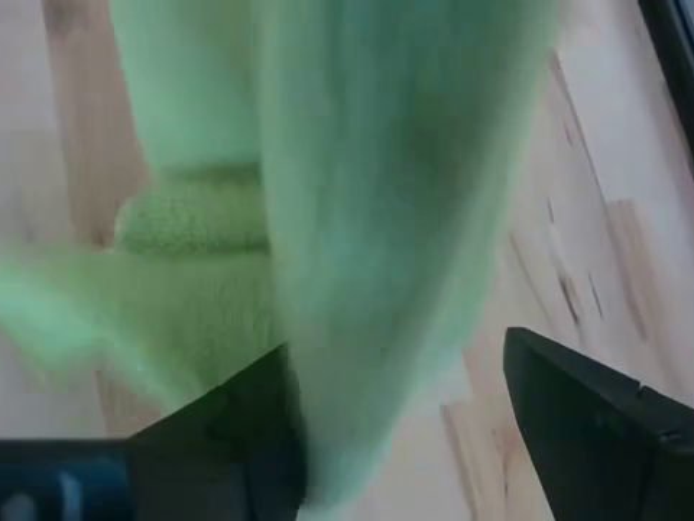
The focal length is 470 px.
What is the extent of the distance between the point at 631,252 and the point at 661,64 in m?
0.16

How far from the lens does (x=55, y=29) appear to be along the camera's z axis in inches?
9.37

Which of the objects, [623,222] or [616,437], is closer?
[616,437]

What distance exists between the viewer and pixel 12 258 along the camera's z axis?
211 millimetres

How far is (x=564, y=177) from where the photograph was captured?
0.30m

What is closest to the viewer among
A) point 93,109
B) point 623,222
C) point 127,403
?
point 127,403

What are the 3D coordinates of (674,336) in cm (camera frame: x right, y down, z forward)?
(21.4, 4.9, 29.2)

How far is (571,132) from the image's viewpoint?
0.31 meters

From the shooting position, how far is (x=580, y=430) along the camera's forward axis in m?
0.07

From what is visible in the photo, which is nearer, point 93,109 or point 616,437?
point 616,437

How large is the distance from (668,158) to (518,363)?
315mm

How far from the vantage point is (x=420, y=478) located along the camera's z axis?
0.767 feet

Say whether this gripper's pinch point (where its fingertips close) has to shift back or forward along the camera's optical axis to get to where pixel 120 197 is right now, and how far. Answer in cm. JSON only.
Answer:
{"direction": "forward", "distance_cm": 12.0}

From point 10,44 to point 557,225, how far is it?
0.31 meters

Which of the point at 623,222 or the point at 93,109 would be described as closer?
the point at 93,109

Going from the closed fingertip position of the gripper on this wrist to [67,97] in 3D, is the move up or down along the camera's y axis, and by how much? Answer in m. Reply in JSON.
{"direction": "up", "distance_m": 0.098}

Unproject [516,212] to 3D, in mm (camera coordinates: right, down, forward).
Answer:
(104, -30, 282)

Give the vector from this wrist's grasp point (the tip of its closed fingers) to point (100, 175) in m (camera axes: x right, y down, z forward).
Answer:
(-0.133, -0.059, 0.120)

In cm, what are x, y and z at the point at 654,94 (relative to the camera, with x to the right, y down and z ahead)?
(22.8, -12.3, 33.3)

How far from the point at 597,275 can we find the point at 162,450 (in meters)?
0.30

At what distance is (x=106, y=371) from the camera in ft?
0.69

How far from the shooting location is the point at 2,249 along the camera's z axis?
0.21 metres

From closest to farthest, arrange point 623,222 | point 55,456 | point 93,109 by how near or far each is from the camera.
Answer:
point 55,456 → point 93,109 → point 623,222

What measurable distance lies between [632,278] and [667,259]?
3.5cm

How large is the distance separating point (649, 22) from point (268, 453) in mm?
425

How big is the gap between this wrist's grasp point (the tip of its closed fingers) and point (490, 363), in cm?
16.6

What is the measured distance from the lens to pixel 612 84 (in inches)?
12.78
